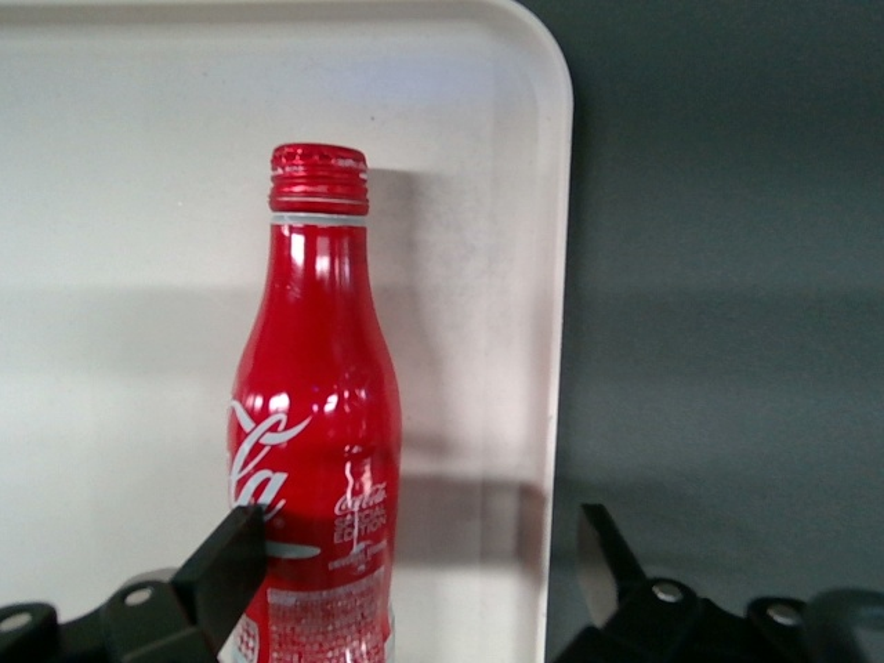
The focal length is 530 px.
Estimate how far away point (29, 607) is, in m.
0.094
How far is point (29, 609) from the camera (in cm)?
9.3
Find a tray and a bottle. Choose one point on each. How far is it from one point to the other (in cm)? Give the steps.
Tray: at (145, 111), depth ~ 18.5 cm
Bottle: at (314, 424), depth ~ 14.0 cm
Offset across the image ~ 12.4 cm
Depth offset = 18.5 - 14.0 = 4.5 cm
Total distance = sqrt(offset across the image**2 + depth offset**2) = sqrt(12.4**2 + 4.5**2) = 13.2 cm
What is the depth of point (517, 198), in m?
0.181
